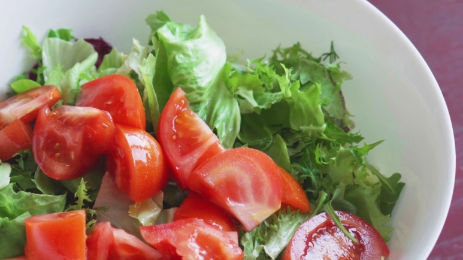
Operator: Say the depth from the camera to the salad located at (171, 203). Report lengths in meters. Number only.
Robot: 0.425
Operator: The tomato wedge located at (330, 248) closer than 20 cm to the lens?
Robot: no
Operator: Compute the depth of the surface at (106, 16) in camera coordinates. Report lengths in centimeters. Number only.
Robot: 48.2
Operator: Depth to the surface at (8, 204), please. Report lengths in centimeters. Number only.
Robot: 41.0
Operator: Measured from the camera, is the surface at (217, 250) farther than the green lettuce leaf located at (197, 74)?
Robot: no
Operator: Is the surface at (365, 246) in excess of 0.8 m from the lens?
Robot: no
